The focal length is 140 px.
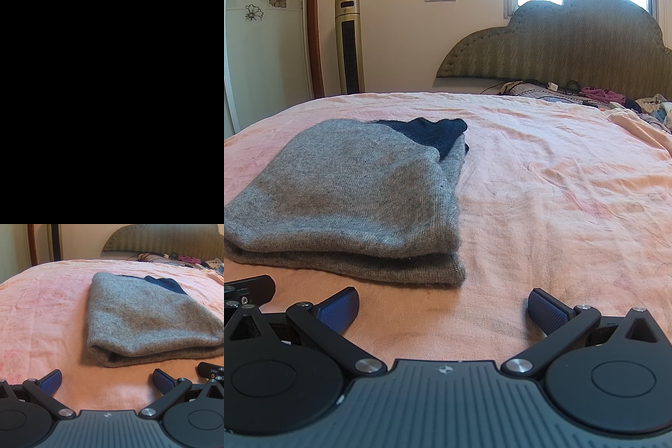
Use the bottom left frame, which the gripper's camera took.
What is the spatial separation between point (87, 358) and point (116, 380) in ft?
0.15

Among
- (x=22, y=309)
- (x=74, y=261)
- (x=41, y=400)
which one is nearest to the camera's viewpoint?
(x=41, y=400)

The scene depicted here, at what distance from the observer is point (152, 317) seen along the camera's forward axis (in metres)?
0.19

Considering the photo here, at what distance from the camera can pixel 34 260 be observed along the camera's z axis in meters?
1.21

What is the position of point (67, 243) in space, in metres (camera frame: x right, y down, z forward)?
(-0.454, -0.963, 1.181)

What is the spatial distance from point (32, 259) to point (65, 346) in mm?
1557

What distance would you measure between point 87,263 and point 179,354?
60.7cm

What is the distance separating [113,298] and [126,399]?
0.14m

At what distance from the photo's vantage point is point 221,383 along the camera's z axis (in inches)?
3.59

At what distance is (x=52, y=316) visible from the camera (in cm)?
23.3

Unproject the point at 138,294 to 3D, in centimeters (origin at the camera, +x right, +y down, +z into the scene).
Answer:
(4.4, -6.9, 22.8)

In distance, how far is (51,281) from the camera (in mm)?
392

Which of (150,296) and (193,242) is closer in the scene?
(150,296)

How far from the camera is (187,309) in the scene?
211mm

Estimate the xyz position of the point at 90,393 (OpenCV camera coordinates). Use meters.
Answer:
(-0.021, 0.057, 0.131)

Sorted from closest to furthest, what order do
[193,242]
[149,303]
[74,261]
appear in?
[149,303] → [74,261] → [193,242]

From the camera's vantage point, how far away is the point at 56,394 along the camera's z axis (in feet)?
0.41

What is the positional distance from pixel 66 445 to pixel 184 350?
0.17m

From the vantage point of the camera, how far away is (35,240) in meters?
1.09

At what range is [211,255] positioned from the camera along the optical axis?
1299mm

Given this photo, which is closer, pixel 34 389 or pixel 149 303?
pixel 34 389

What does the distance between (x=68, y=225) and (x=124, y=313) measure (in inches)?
57.87

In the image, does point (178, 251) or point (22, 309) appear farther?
point (178, 251)
